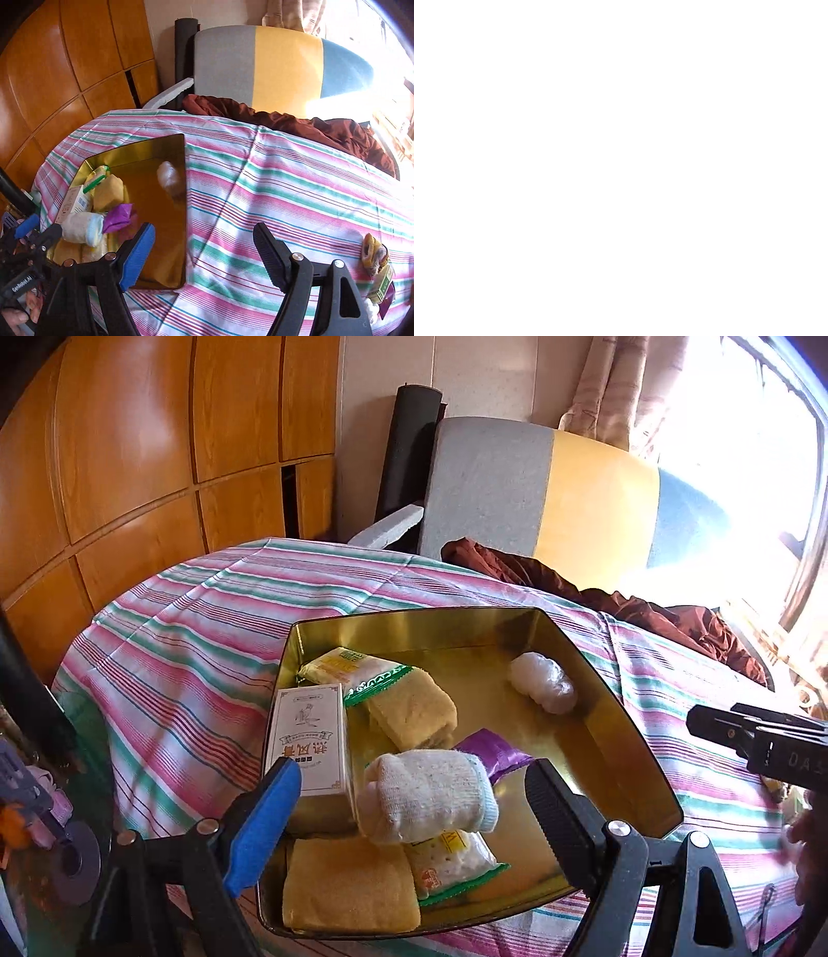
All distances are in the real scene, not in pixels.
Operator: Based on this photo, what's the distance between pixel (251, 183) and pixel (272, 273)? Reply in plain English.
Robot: Close to 22.3 cm.
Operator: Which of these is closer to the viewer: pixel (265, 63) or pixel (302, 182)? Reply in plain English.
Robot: The nearer one is pixel (302, 182).
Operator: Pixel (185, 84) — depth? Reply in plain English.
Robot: The camera is 80.7 cm from pixel (185, 84).
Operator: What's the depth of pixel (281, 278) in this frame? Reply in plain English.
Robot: The depth is 6.2 cm.
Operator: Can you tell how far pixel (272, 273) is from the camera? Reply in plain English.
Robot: 7.3 cm, roughly.
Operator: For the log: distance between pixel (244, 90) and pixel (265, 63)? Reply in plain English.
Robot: About 21.6 cm, straight-line.
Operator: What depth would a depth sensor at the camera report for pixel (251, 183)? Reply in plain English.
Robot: I'd estimate 28.5 cm.
